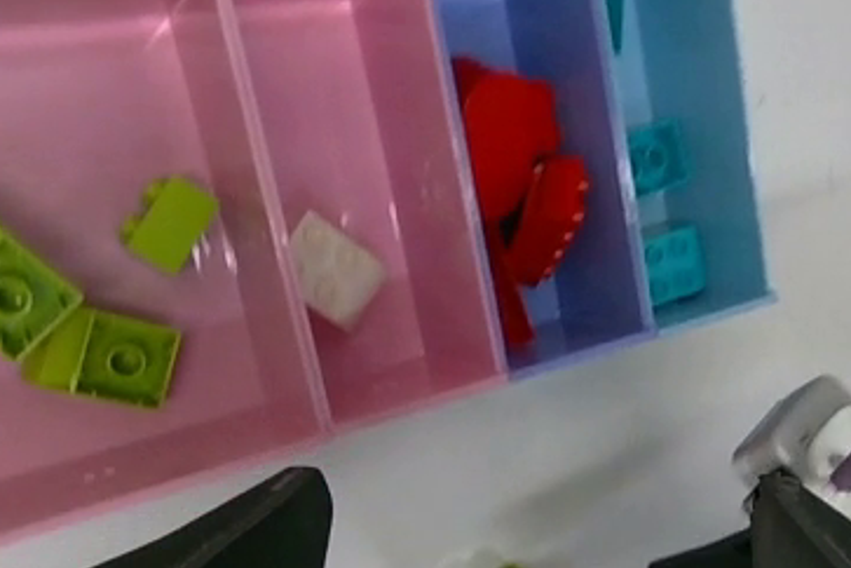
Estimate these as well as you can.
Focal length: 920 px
**Question:** Mirror this picture across its horizontal midline: is the small yellow-green lego at [176, 214] now left or right of centre?
**Answer:** left

**Question:** Would the small yellow-green lego at [176, 214] have to move leftward in the picture to reach its centre?
**Answer:** no

